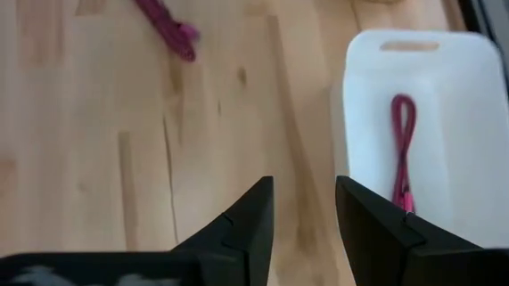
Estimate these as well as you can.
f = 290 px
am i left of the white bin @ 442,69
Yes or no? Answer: Yes
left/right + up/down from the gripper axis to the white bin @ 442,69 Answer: It's 154 millimeters right and 23 millimeters up.
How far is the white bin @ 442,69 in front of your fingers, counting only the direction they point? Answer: Still 211 millimeters.
